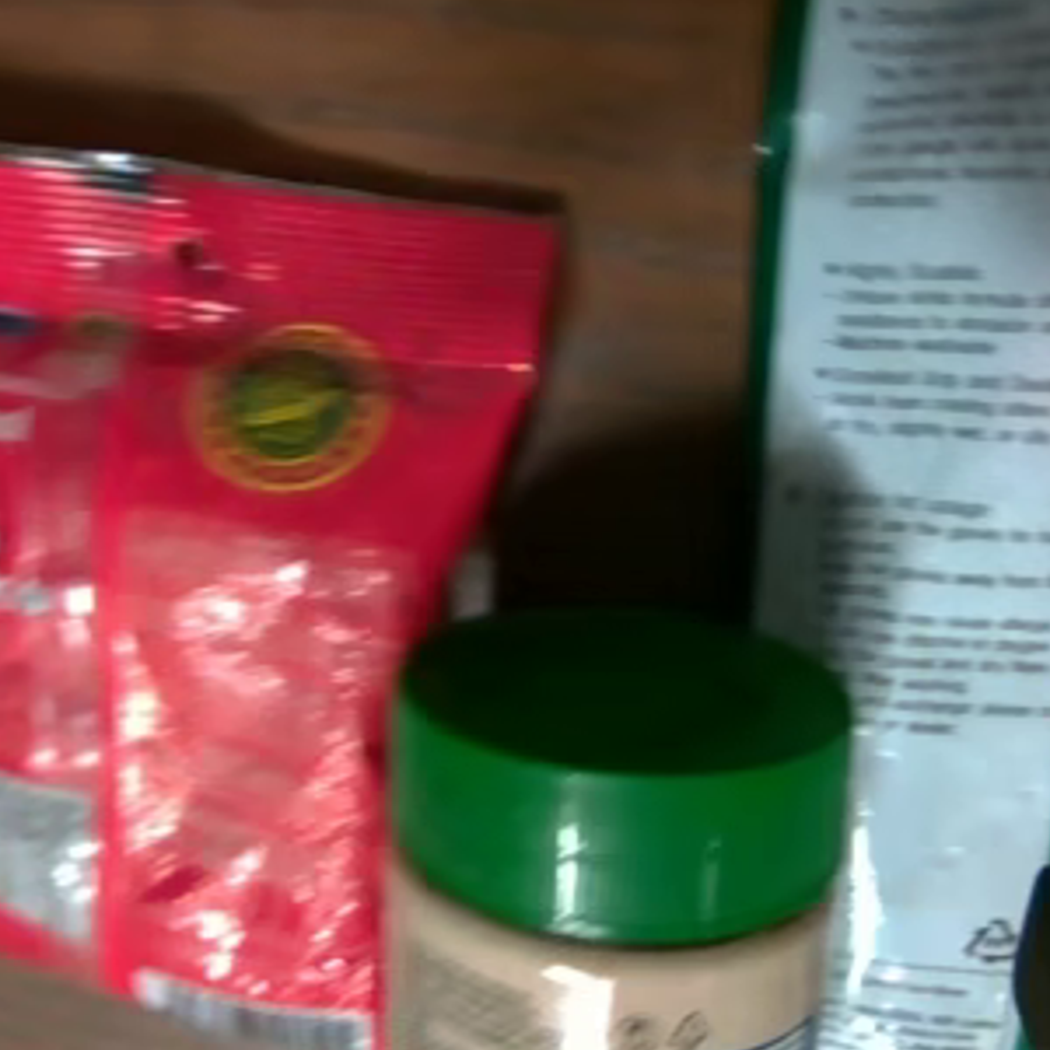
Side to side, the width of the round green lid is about 2.3 inches.
